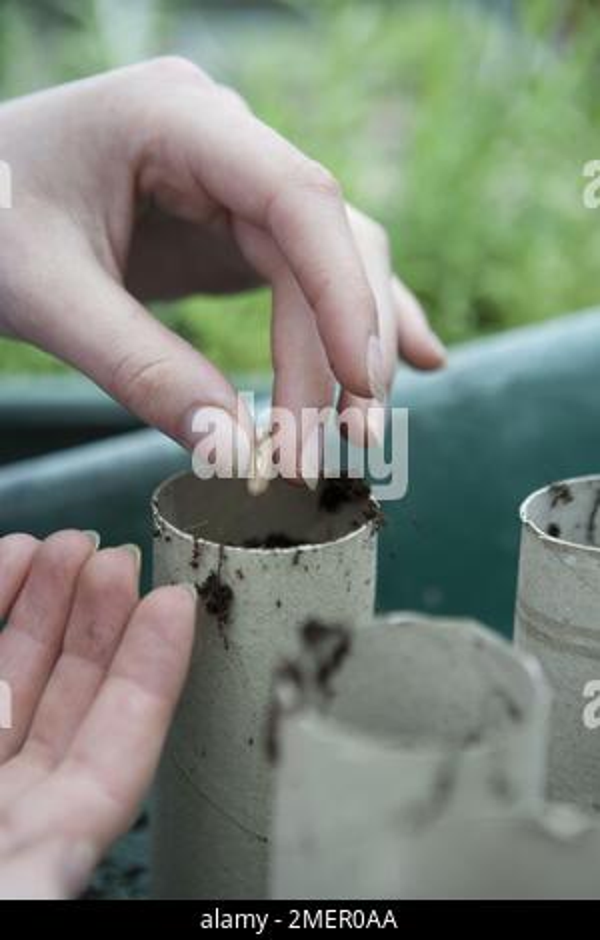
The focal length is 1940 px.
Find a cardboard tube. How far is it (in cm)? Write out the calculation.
Location: (245, 659)
Edge pixels: (193, 895), (281, 483)
Apparent size = √((281 - 193)² + (895 - 483)²) = 421 px
Physical size ≈ 8.2 cm
Depth = focal length · physical size / apparent size = 1940 · 8.2 / 421 = 37.8 cm
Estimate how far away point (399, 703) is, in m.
0.315
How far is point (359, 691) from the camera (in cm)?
31.3
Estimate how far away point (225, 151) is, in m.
0.414
